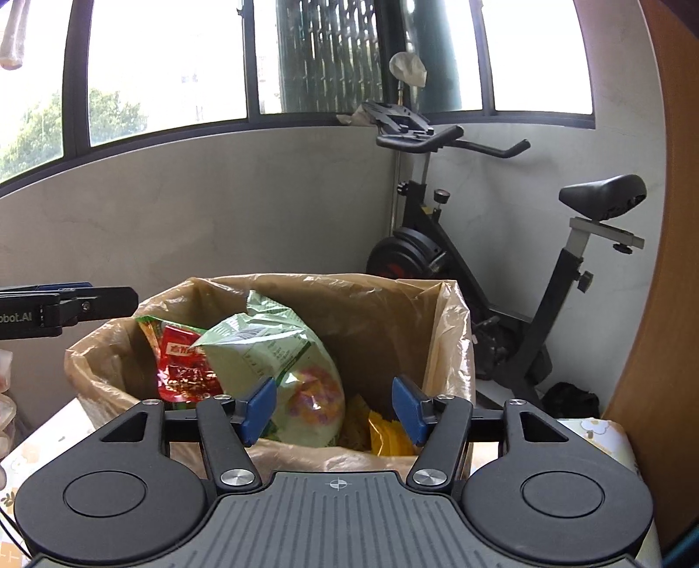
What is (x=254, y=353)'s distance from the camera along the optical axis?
230 mm

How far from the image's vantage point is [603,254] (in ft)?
2.544

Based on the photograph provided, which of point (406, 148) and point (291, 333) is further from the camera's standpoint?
point (406, 148)

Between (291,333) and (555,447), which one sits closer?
(555,447)

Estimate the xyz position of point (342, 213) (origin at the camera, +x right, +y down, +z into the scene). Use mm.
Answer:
(37, -404, 1423)

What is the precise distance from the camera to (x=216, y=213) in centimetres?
114.0

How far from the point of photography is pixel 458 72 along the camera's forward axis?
3.860ft

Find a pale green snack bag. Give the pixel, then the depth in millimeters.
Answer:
[279, 358], 244 millimeters

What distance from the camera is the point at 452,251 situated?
1036mm

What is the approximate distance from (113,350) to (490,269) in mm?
1300

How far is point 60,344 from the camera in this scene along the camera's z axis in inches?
36.96

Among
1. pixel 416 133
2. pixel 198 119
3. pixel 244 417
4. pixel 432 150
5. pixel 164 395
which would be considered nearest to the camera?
pixel 244 417

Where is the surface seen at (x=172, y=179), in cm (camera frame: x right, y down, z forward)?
(-57.8, -44.7, 101.0)

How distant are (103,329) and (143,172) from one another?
960 mm

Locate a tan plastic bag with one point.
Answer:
[393,314]

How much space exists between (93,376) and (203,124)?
127.6 cm

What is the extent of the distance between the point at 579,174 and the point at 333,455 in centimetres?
112.2

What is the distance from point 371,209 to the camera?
4.885ft

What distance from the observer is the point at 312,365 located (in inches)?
10.64

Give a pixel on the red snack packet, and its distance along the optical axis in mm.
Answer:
(185, 367), 267 mm

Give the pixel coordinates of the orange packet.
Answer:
(386,434)
